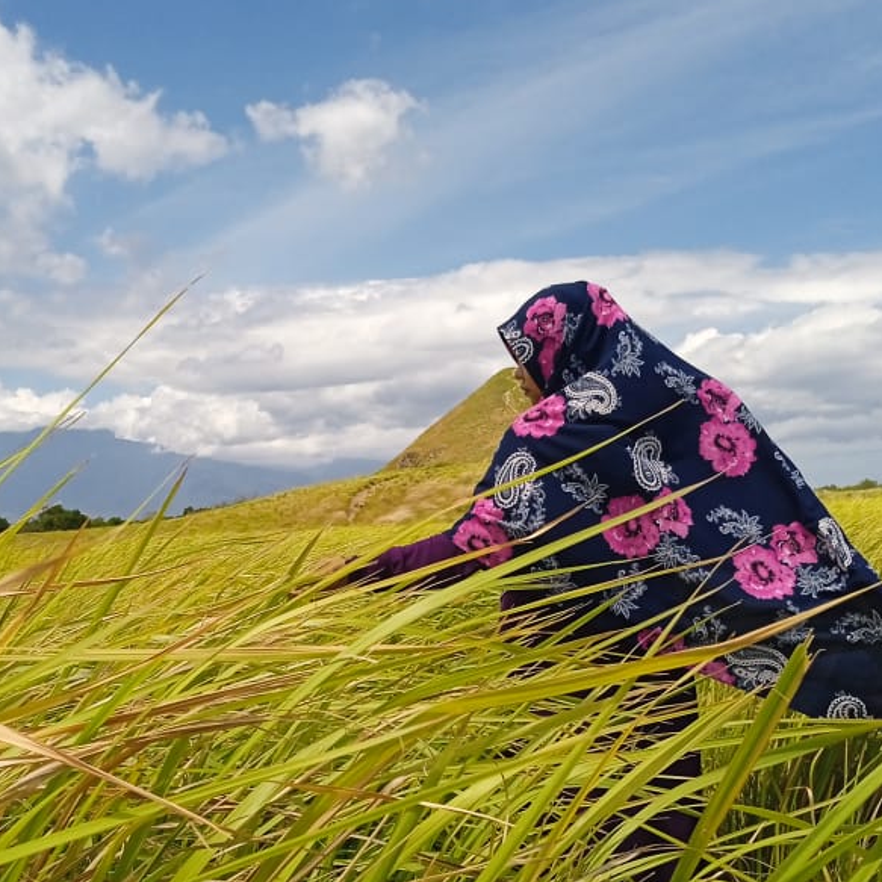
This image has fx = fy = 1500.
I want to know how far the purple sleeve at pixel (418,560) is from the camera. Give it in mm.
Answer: 3155 millimetres
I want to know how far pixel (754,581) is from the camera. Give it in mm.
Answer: 3325 millimetres
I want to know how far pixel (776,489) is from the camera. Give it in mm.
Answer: 3350 millimetres
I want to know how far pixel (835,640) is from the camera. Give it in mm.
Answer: 3361 millimetres
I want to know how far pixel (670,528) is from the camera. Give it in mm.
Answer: 3312 millimetres
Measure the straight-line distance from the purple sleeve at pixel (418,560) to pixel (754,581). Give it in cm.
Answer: 77.5 centimetres
